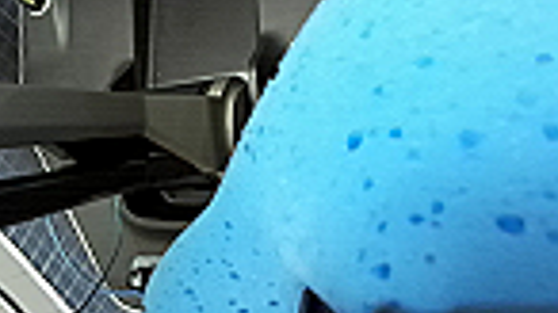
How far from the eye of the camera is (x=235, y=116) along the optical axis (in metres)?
0.341

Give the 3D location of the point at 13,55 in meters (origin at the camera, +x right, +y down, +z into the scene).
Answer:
(-0.726, -0.277, 0.907)

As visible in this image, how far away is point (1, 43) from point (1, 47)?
10 mm

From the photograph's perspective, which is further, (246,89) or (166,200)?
(166,200)

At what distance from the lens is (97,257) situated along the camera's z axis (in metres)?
0.486

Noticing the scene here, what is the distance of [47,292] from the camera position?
98.8 cm

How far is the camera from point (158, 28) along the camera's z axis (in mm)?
497

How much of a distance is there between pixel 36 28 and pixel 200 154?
1.412ft

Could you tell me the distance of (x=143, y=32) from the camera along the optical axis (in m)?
0.485

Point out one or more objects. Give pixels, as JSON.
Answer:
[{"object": "bright blue sponge", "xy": [429, 162]}]

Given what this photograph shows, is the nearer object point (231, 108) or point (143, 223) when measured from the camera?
point (231, 108)

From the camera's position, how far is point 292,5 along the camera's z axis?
400 millimetres

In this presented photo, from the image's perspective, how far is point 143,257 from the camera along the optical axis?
458mm

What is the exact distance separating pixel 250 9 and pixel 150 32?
15.9 cm

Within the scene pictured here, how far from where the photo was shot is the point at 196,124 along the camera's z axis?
1.000 ft

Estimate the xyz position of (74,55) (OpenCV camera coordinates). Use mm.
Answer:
(-310, -154, 504)

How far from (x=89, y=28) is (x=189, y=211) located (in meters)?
0.315

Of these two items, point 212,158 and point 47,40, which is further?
point 47,40
